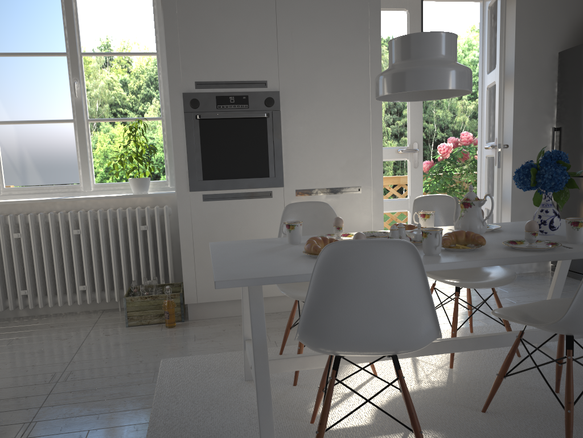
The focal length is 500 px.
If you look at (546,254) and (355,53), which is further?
(355,53)

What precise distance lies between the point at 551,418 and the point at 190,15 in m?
2.84

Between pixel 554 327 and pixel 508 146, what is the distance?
8.60 feet

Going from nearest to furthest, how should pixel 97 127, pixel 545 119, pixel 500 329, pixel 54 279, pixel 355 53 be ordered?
pixel 500 329 < pixel 355 53 < pixel 54 279 < pixel 545 119 < pixel 97 127

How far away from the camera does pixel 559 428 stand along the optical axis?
1858 mm

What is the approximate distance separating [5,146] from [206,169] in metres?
1.58

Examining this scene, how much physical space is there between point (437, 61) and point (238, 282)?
1086 mm

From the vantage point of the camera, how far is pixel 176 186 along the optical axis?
3.19 m

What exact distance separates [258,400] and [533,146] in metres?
3.46

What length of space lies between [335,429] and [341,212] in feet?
5.76

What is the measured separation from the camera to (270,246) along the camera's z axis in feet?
7.04

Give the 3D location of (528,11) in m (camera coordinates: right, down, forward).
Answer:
(1.87, -1.80, 3.99)

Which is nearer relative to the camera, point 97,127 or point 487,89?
point 487,89

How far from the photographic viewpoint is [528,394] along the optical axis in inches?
83.9

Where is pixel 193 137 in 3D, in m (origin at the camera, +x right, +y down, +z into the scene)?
(-0.61, -0.63, 3.16)

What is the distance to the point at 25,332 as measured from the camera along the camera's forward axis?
3263mm

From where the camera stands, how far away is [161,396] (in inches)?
88.5

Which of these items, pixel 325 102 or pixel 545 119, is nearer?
pixel 325 102

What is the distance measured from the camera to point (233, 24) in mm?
3119

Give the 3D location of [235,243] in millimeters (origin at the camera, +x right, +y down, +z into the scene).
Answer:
(-249, 23, 2261)

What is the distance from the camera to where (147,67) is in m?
11.6

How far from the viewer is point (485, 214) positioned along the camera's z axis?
439cm

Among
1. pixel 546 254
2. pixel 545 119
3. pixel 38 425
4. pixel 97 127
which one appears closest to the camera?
pixel 546 254
